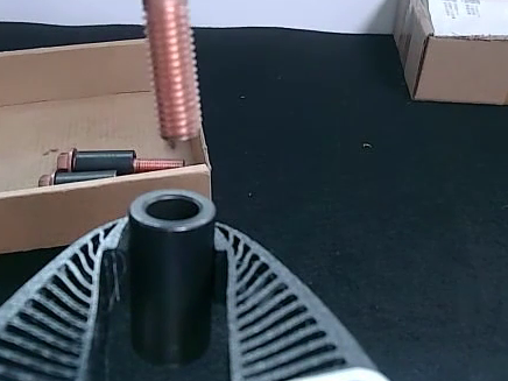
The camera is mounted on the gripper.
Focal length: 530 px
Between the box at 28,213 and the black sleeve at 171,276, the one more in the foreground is the black sleeve.
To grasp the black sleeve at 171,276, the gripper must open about 0.019 meters.
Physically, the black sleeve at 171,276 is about 0.041 meters in length.
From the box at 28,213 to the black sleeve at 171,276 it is 0.166 meters.
